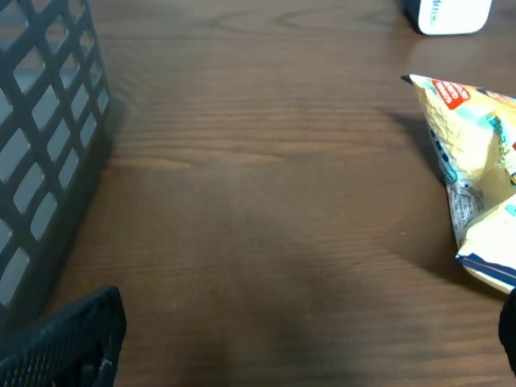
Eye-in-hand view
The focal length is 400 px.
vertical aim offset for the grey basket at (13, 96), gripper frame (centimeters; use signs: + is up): 2.4
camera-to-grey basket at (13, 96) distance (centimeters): 17.7
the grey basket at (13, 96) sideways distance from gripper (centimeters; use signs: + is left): 13.4
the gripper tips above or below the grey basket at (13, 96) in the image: below
